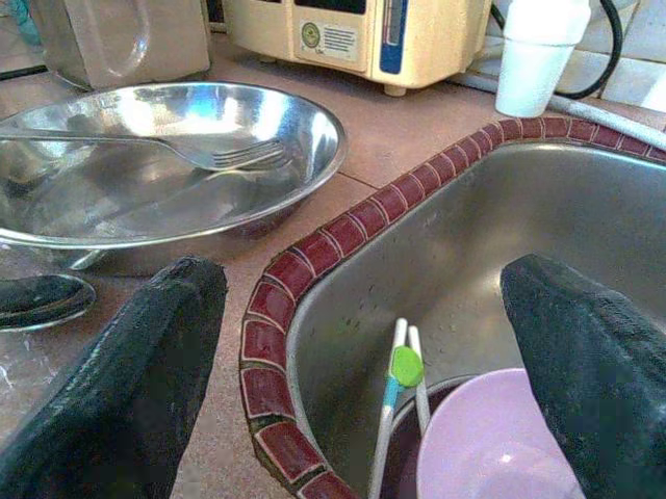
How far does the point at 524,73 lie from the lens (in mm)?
308

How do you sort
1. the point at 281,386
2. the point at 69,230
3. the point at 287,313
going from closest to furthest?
1. the point at 281,386
2. the point at 287,313
3. the point at 69,230

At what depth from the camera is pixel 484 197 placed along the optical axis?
12.31 inches

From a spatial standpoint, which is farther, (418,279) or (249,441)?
(418,279)

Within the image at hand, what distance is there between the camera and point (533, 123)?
32.6 centimetres

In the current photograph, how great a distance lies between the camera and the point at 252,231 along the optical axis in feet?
0.56

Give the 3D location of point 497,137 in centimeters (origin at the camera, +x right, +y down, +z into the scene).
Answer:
(12.4, -8.0, 31.2)

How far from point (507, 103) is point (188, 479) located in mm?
331

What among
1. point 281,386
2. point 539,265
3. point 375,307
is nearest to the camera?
point 539,265

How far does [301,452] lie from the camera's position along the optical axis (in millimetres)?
117

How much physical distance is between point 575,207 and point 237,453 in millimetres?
316

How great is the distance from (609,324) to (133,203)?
0.22 meters

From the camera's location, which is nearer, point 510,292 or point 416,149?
point 510,292

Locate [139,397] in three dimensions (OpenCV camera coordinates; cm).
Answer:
(-2.8, 2.2, 5.9)

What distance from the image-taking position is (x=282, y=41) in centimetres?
36.3

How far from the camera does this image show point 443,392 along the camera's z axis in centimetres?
27.3

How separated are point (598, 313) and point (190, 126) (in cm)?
25.3

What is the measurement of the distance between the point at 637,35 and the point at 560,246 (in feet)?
0.60

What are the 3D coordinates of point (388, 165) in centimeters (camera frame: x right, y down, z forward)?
(3.5, -4.9, 25.9)

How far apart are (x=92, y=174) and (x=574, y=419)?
0.799ft

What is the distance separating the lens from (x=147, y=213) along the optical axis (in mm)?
218

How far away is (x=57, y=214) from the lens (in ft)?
0.67

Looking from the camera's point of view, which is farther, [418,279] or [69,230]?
[418,279]
